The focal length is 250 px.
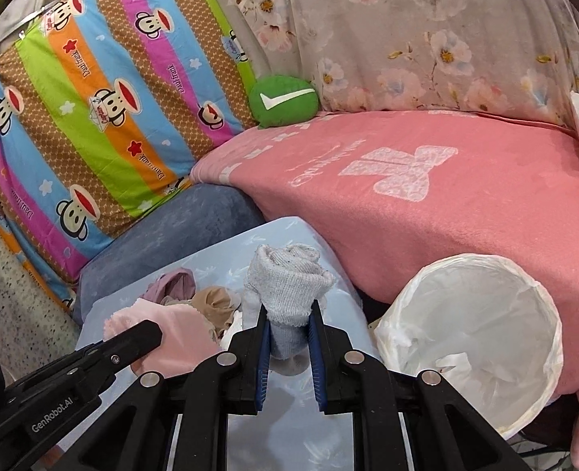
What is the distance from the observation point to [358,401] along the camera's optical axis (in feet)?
0.207

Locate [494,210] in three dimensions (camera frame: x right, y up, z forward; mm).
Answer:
(329, 47, 304)

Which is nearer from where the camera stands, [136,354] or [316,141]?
[136,354]

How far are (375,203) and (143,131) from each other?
3.075ft

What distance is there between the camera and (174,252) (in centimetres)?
71.8

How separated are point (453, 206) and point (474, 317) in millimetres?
190

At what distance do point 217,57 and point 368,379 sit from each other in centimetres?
132.8

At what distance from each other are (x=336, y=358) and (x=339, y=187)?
1.456 ft

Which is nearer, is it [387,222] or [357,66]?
[387,222]

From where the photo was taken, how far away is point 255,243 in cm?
51.3

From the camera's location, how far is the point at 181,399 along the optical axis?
0.196 feet

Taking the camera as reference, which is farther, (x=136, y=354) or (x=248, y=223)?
(x=248, y=223)

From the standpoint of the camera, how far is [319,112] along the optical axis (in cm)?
119.0

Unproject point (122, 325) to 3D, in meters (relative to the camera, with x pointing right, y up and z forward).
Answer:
(-0.102, -0.053, 0.121)

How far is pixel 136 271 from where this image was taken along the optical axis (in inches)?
25.56

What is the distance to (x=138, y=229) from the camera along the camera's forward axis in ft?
2.963

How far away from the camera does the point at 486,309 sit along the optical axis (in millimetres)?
295

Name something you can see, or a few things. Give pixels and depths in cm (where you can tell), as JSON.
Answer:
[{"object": "rolled grey sock", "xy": [288, 282], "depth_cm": 10.1}, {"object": "white-lined trash bin", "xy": [470, 335], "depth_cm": 33.9}, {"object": "striped monkey-print pillow", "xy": [85, 120]}]
